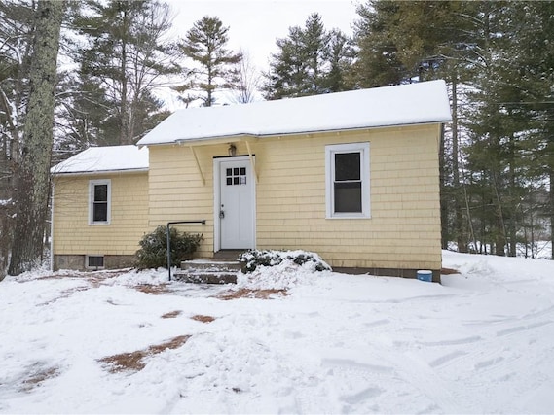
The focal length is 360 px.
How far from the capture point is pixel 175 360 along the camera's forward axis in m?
2.86

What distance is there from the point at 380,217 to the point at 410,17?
10.5 m

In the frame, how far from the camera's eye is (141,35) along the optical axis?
1690 cm

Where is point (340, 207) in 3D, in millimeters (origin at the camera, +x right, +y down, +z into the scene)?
(1251, 0, 7098)

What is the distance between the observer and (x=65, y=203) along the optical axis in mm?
10968

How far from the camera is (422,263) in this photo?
21.5 feet

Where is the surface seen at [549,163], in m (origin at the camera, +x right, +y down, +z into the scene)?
(8.86, -1.42, 11.77)

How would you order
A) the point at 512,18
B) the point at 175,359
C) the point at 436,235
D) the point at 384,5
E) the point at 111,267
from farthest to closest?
the point at 384,5, the point at 512,18, the point at 111,267, the point at 436,235, the point at 175,359

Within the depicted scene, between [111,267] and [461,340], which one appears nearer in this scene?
[461,340]

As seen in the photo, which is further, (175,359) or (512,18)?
(512,18)

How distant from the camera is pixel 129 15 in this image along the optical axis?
54.1 ft

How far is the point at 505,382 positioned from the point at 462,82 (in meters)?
13.4

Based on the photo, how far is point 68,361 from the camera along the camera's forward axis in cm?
288

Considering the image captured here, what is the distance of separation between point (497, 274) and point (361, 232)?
11.5 feet

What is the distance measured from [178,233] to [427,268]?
5084mm

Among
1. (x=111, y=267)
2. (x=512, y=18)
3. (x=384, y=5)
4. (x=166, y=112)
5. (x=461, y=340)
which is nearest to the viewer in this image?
(x=461, y=340)

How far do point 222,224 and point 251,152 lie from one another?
5.73ft

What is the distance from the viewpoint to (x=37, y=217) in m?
7.65

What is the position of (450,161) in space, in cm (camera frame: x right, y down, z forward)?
(802, -212, 1668)

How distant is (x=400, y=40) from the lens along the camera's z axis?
46.0ft

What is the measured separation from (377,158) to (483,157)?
29.1ft

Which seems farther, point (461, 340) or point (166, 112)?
point (166, 112)

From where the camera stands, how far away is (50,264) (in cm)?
1095
